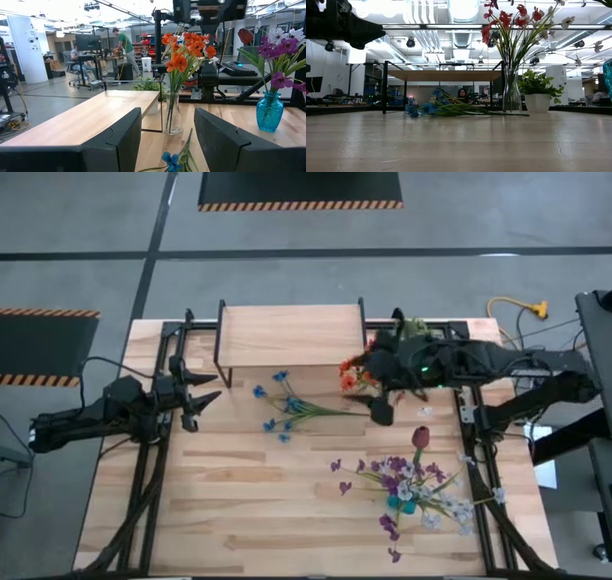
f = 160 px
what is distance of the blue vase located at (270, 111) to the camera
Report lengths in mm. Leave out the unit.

487

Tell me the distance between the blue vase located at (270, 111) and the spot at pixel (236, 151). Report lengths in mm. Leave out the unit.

546

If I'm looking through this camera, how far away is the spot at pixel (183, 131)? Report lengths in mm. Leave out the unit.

518

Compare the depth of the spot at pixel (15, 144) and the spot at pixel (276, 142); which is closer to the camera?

spot at pixel (15, 144)

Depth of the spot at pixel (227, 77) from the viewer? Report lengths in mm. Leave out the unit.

1190

